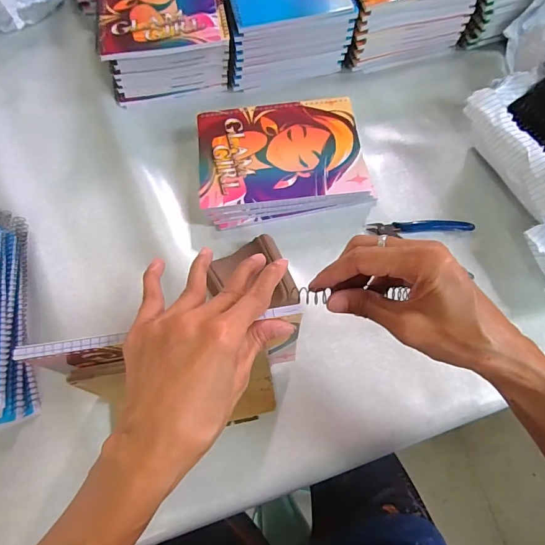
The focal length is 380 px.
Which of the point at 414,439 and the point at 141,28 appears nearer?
the point at 414,439

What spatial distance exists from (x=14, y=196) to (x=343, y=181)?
418mm

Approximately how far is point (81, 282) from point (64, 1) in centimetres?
51.9

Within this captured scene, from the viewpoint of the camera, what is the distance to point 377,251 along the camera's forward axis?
9.49 inches

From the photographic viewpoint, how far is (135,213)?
1.600 ft

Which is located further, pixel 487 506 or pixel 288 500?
pixel 487 506

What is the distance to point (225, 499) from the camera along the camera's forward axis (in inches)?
13.54

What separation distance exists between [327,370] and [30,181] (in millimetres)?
453

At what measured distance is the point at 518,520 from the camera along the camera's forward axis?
1.02m

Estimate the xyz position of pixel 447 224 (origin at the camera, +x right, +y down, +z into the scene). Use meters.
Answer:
(0.210, -0.056, 0.473)

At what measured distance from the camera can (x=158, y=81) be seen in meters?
0.54

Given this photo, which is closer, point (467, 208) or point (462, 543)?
point (467, 208)

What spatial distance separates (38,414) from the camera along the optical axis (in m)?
0.38

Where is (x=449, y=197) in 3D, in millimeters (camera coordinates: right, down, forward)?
(219, -91, 490)

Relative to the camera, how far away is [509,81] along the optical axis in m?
0.47

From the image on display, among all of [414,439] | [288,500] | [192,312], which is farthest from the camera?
[288,500]

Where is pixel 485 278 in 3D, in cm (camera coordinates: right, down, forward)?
(24.0, 0.9, 44.2)

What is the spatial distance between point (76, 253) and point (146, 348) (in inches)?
11.86

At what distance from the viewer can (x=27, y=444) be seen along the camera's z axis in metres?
0.37

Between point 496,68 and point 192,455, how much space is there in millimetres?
649

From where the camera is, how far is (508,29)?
0.57 meters

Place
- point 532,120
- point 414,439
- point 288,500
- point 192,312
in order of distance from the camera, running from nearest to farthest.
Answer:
point 192,312 → point 414,439 → point 532,120 → point 288,500

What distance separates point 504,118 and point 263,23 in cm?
30.6
